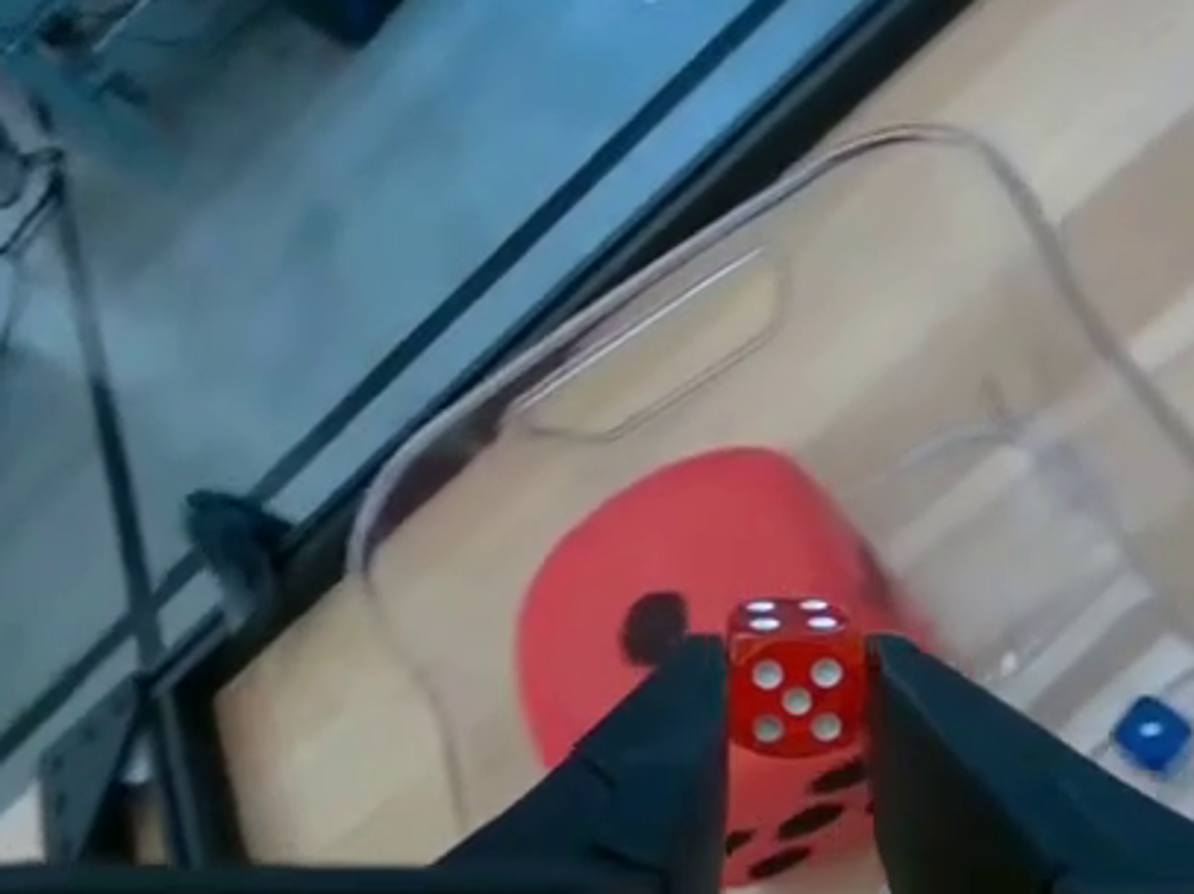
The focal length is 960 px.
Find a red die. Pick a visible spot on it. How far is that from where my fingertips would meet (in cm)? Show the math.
Where the fingertips would meet: at (782, 675), depth ~ 11.0 cm
Red die: at (792, 642), depth ~ 10.1 cm
Forward = object depth - fingertip depth = 10.1 - 11.0 = -0.9 cm
Right of the fingertips ~ 0.0 cm
Down from the fingertips ~ -0.5 cm
Distance = sqrt(forward**2 + right**2 + down**2) = sqrt((-0.9)**2 + 0.0**2 + (-0.5)**2) = 1.0 cm
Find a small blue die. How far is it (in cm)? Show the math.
Location: (1151, 733)
Edge pixels: (1126, 715), (1184, 760)
Size in the image = sqrt((1184 - 1126)**2 + (760 - 715)**2) = 73 px
Real size ~ 1.6 cm
Distance = focal length * real size / size in the image = 960 * 1.6 / 73 = 21.0 cm
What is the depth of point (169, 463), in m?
2.041
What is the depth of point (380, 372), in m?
1.827
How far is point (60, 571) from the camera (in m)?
2.076
